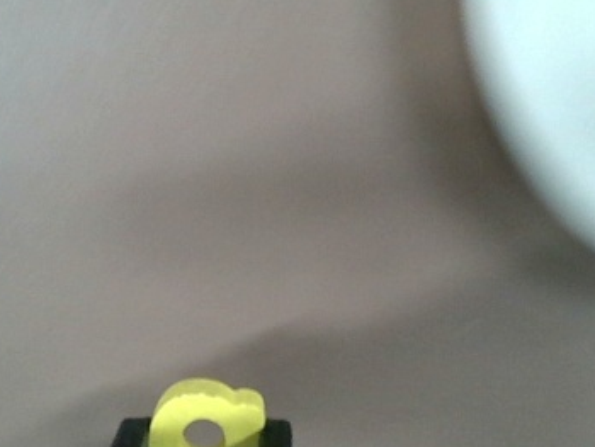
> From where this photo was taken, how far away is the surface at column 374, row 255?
Close to 21.4 cm.
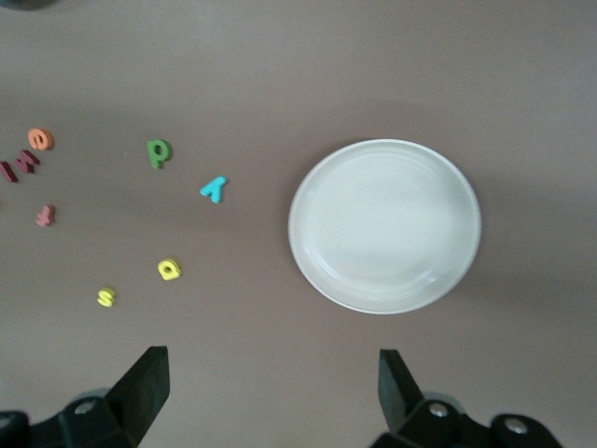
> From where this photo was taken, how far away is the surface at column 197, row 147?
Close to 41.8 cm.
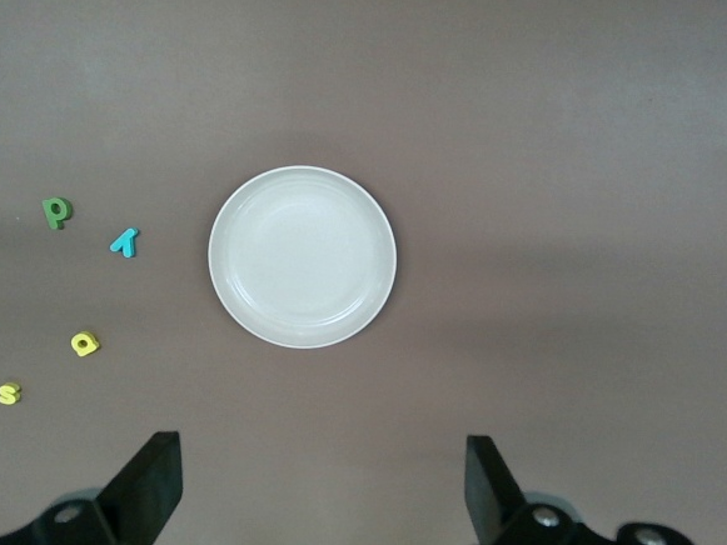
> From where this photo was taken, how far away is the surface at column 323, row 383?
Close to 57.5 cm.
